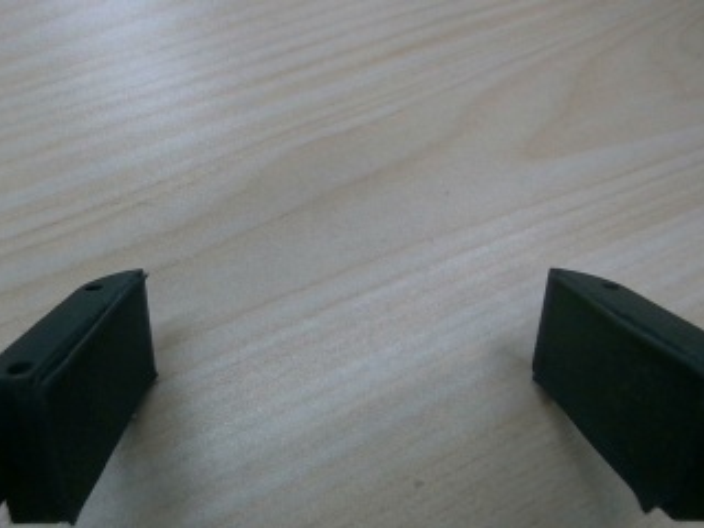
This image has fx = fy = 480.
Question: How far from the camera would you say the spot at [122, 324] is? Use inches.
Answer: 3 in

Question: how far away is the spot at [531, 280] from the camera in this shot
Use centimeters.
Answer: 12 cm

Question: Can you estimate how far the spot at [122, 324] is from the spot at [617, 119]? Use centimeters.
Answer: 14 cm

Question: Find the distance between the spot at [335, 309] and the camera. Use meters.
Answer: 0.11 m

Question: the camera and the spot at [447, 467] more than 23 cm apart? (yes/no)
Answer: no

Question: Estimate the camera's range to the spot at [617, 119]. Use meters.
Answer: 0.14 m

